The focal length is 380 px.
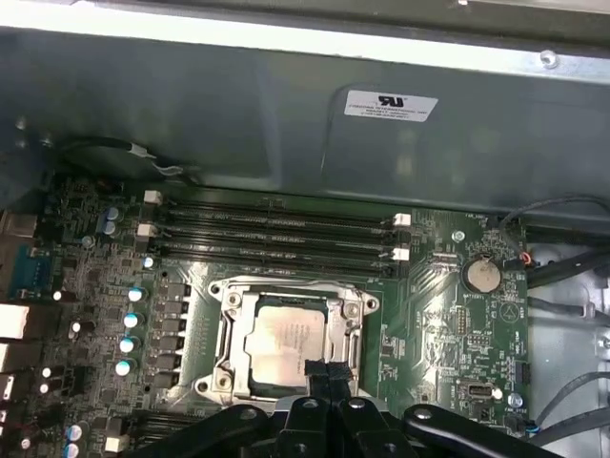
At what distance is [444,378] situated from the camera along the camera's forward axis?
0.730ft

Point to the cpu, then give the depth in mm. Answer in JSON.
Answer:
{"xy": [290, 339], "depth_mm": 217}

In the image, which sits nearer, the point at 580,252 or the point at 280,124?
the point at 280,124

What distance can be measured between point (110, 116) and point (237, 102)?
6.4 centimetres

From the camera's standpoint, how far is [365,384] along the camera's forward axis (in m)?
0.22

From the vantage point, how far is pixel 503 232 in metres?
0.23

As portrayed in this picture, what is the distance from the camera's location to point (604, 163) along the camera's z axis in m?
0.16

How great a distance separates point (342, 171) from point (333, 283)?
7.0 cm

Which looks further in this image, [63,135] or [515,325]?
[515,325]

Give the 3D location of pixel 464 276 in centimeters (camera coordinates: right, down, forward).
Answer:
(9.9, 2.6, 23.2)

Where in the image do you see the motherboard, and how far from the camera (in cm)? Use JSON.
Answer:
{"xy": [438, 315], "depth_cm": 22.9}

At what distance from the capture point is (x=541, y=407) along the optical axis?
23.2 centimetres

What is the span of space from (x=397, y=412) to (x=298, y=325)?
0.08 metres

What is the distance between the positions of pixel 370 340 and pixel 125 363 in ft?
0.47

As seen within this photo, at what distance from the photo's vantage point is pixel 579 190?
0.639ft

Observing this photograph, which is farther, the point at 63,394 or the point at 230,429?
the point at 63,394

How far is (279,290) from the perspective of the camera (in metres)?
0.23

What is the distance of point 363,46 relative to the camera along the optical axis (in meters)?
0.09

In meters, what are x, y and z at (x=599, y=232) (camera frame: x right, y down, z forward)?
(0.197, -0.001, 0.250)
